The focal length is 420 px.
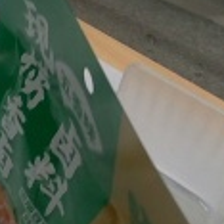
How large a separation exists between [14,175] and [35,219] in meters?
0.027

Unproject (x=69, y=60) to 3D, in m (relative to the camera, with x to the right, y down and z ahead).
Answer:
(-0.014, -0.017, 0.138)

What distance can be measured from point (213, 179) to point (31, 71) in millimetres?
213

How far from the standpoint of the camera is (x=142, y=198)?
0.390 feet

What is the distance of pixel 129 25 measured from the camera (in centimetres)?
159.7

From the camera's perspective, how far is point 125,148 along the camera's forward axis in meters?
0.122

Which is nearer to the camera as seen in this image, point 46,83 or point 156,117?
point 46,83

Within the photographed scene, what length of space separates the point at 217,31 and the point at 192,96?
1390 mm

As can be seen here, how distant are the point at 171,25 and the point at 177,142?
134.1 cm

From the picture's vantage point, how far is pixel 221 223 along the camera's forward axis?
1.066 feet

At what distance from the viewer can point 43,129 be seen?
177 mm

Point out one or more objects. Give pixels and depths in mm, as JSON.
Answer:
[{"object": "pouch", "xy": [73, 186], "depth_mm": 166}]

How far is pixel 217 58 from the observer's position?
1526 mm

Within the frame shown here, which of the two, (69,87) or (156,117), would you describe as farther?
(156,117)

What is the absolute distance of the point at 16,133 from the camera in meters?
0.192

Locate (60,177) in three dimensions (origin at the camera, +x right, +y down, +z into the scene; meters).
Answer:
(-0.022, 0.028, 0.173)

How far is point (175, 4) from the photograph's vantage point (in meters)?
1.719
